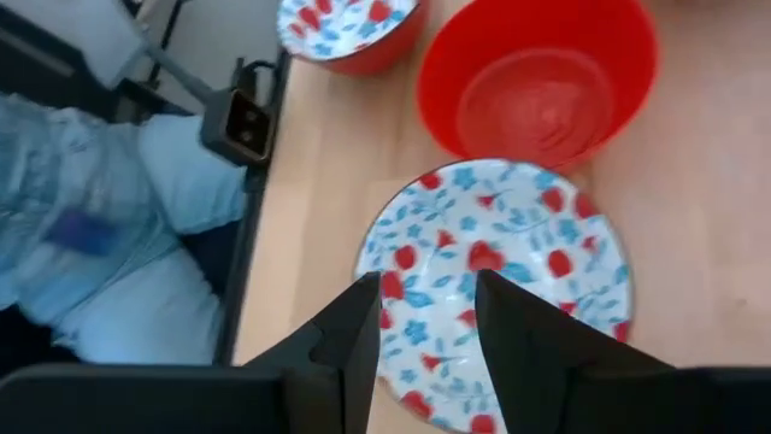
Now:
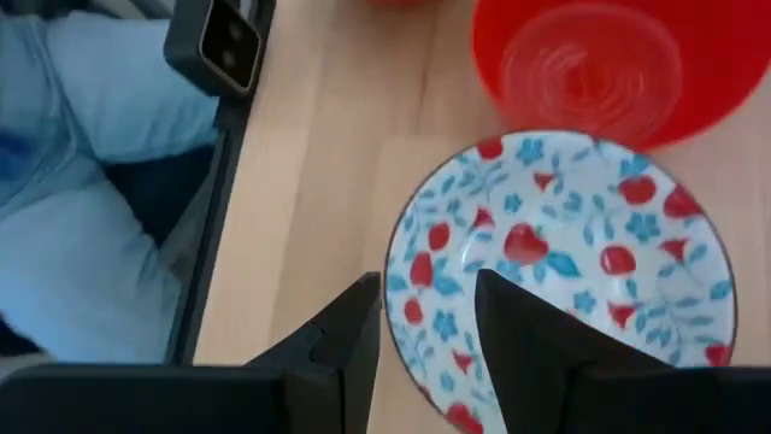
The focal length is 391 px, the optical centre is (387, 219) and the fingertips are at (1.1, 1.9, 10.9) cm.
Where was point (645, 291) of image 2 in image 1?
[581, 286]
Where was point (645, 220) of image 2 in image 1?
[567, 224]
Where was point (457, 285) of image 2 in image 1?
[428, 297]
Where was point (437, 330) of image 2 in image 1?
[408, 336]
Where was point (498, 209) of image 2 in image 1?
[457, 230]
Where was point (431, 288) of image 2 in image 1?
[402, 301]
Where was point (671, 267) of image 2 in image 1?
[591, 262]
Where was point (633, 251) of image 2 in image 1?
[568, 253]
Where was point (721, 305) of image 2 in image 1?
[621, 288]
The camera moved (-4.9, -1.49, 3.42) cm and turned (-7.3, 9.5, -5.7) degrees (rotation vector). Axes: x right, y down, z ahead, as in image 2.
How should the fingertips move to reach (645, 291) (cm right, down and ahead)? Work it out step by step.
Same point in image 1: (581, 286)
Lens distortion: small
Without the rotation = (581, 286) rotated by (7.3, -9.5, 5.7) degrees = (499, 247)
Disparity in x = 499 - 645 = -146 px
Pixels from centre = 499 - 387 = 112 px
Depth = (focal length * move right - pixels from centre * move ahead) / disparity = (391 * (-4.9) - 112 * 3.42) / (-146) = (-1915.9 - 383.04) / (-146) = -2298.94 / (-146) = 15.7 cm
Right of the camera = (x - centre x) * depth / focal length = (645 - 387) * 15.7 / 391 = 10.4 cm
Down from the camera = (y - centre y) * depth / focal length = (291 - 219) * 15.7 / 391 = 2.9 cm
Offset = (right, down, depth) - fingertips = (10.4, 2.9, 15.7) - (1.1, 1.9, 10.9) = (9.3, 1.0, 4.8) cm
Would closing now pinch that exact spot? no
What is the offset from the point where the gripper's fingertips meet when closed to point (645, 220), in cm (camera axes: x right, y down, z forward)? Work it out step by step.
Same point in image 1: (567, 224)
Lens distortion: small
Without the rotation = (567, 224) rotated by (7.3, -9.5, 5.7) degrees = (495, 189)
Disparity in x = 495 - 645 = -150 px
Pixels from centre = 495 - 387 = 108 px
Depth = (focal length * move right - pixels from centre * move ahead) / disparity = (391 * (-4.9) - 108 * 3.42) / (-150) = (-1915.9 - 369.36) / (-150) = -2285.26 / (-150) = 15.2 cm
Right of the camera = (x - centre x) * depth / focal length = (645 - 387) * 15.2 / 391 = 10.0 cm
Down from the camera = (y - centre y) * depth / focal length = (220 - 219) * 15.2 / 391 = 0.0 cm
Offset = (right, down, depth) - fingertips = (10.0, 0.0, 15.2) - (1.1, 1.9, 10.9) = (8.9, -1.9, 4.3) cm
Would closing now pinch that exact spot? no
